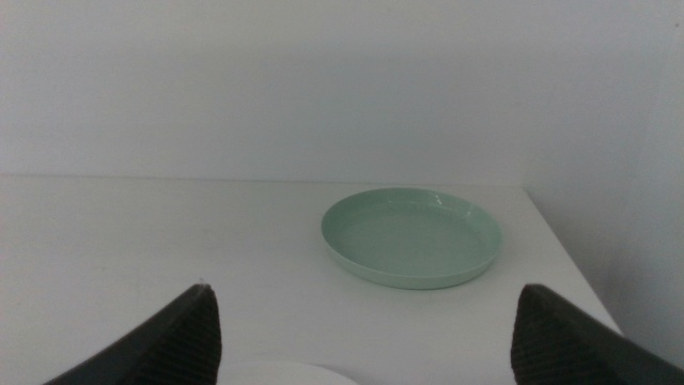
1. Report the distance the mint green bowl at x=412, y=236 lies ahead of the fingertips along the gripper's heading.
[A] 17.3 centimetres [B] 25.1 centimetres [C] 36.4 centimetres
[C]
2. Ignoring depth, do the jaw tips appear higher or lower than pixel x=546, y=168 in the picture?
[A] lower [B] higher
[A]
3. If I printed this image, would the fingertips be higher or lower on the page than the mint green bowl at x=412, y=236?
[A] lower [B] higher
[A]
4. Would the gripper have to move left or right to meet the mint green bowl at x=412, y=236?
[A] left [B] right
[B]
